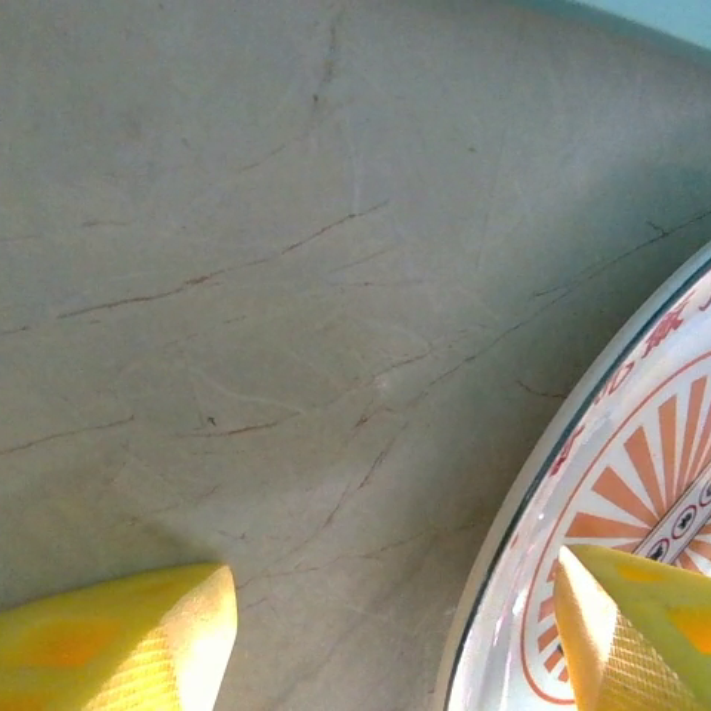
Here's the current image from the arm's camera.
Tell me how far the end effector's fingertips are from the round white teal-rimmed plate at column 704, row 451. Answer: Roughly 11 cm
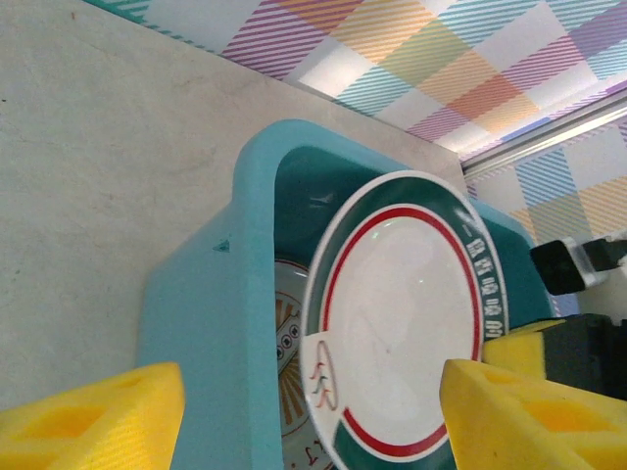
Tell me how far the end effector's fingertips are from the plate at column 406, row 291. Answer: Roughly 15 cm
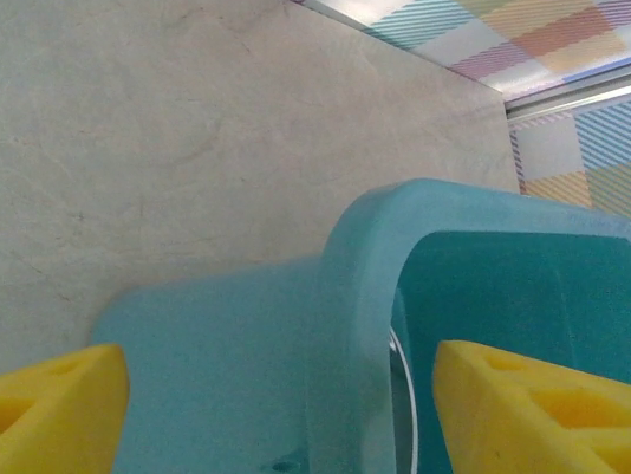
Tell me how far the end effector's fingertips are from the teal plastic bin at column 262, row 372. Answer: Roughly 6 cm
